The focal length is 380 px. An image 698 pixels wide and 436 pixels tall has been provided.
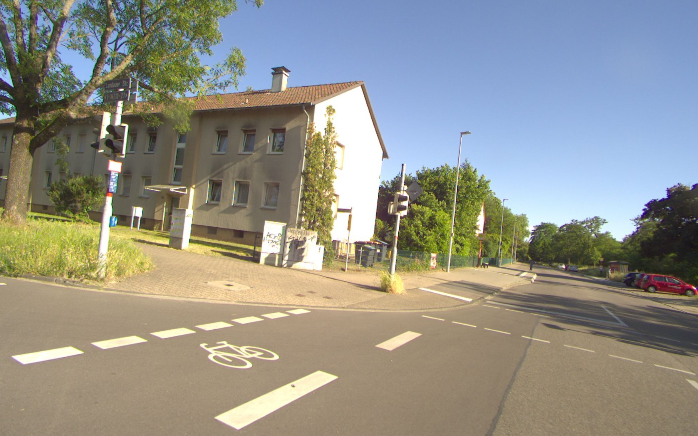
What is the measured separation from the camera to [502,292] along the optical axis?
57.4 ft

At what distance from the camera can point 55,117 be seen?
11.2m

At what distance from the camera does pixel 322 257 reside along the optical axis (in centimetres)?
1380

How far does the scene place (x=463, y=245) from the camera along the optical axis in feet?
101

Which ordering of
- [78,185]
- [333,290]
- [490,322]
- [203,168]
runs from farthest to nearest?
[203,168] > [78,185] > [333,290] > [490,322]

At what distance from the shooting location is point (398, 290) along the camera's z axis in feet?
36.0

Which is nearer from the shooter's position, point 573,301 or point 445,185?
point 573,301

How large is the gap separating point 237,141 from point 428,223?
1342 centimetres

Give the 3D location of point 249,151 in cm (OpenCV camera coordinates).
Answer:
(-550, -351, 2097)

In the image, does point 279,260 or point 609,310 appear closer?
point 279,260

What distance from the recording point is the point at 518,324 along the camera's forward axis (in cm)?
899

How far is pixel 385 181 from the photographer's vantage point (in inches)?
1284

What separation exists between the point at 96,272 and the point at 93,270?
1.67 feet

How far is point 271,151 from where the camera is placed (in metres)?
20.2

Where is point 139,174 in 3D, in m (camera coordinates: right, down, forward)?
(-13.61, -2.71, 24.60)

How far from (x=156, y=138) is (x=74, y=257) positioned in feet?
69.0

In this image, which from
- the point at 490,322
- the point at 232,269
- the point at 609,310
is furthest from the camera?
the point at 609,310

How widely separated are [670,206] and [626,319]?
33429 mm

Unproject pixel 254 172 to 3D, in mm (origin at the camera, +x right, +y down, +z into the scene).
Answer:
(-5073, -2327, 20327)

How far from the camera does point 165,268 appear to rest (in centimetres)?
933

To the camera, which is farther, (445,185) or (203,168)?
(445,185)

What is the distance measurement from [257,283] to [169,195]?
16.5 m

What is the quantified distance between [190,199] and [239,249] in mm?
7330
